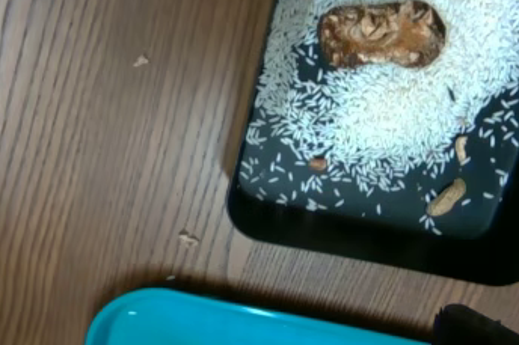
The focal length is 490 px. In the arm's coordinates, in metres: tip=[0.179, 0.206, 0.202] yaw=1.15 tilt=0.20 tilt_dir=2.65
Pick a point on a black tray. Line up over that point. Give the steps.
Black tray: pixel (492, 252)
Spot straight below the gripper: (195, 117)
Offset right in the picture ≈ 0.188 m
Offset up in the picture ≈ -0.081 m
Picture right, in the arm's axes = (cos(yaw), sin(yaw)) = (cos(1.15), sin(1.15)) = (0.408, 0.913)
Picture up, in the arm's axes = (-sin(yaw), cos(yaw)) = (-0.913, 0.408)
Move = offset right * picture right + offset up * picture up = 0.188 * (0.408, 0.913) + (-0.081) * (-0.913, 0.408) = (0.151, 0.139) m
Goal = tip + move = (0.179, 0.206) + (0.151, 0.139) = (0.330, 0.345) m
Distance to move = sqrt(0.151^2 + 0.139^2) = 0.205 m
Lined up to begin with (within 0.02 m)? 0.205 >= 0.02, so no
